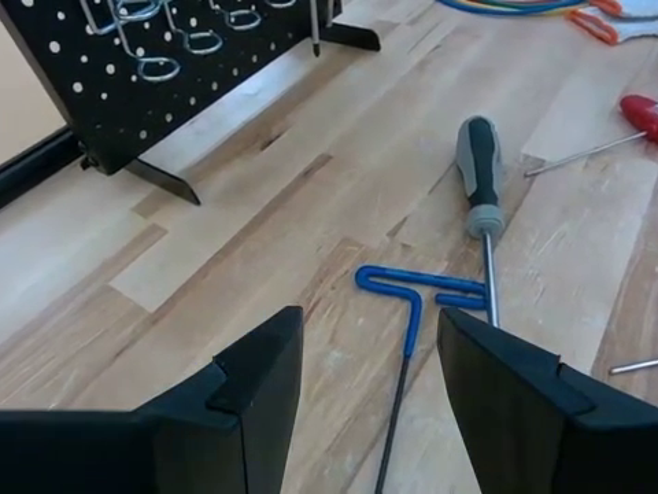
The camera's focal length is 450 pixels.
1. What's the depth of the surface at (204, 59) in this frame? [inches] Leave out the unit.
14.3
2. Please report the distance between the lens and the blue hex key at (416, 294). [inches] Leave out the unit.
10.5
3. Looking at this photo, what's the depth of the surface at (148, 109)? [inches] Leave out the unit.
13.4
